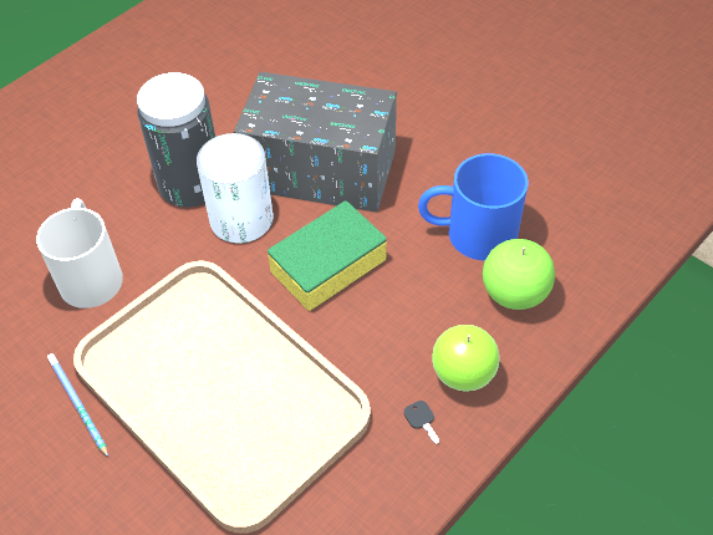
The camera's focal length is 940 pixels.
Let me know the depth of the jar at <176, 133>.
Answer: 1.003 m
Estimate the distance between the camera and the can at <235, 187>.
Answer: 0.992 m
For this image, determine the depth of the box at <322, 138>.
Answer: 1.032 m
